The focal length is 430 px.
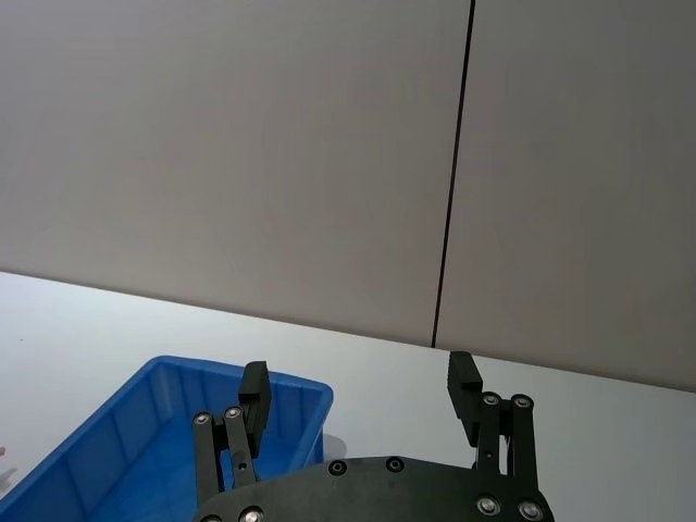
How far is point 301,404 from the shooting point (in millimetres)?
376

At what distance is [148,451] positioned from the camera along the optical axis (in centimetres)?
38.5

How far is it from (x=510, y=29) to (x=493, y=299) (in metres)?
0.28

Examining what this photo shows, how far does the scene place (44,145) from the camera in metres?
0.59

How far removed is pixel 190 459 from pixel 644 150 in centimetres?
50.2

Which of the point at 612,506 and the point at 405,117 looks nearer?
the point at 612,506

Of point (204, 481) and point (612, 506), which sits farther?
point (612, 506)

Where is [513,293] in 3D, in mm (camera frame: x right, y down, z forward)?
(192, 36, 490)

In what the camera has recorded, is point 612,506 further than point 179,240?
No

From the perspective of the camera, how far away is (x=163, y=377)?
39.9 centimetres

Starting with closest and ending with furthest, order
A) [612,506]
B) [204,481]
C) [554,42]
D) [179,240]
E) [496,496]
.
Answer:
[496,496] < [204,481] < [612,506] < [554,42] < [179,240]

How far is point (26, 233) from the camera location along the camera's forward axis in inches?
26.32

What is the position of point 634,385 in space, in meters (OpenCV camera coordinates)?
(0.323, 0.139, 0.476)

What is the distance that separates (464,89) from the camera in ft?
1.39

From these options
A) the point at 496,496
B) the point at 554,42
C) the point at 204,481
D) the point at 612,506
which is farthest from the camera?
the point at 554,42

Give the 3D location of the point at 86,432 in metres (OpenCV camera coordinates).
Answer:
(-0.196, 0.129, 0.320)

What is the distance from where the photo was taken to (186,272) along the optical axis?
61.2 cm

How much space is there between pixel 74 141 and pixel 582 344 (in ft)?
2.28

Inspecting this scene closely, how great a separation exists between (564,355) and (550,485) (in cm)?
17.8

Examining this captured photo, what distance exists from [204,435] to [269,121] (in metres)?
0.41

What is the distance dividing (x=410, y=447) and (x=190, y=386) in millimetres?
214

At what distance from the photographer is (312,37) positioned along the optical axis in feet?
1.44

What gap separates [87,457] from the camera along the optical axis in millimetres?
322
